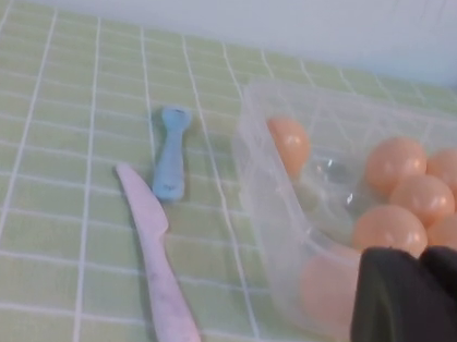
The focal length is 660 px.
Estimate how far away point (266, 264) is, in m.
0.404
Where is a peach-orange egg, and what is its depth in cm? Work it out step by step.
Location: (422, 195)
Edges: (400, 181), (449, 214)
Span in pixels = √((449 - 400)² + (214 - 181)²) = 59 px
Real span ≈ 4.4 cm
Distance = focal length · real span / span in pixels = 660 · 4.4 / 59 = 49.2 cm
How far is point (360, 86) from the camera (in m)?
0.788
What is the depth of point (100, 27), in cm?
74.4
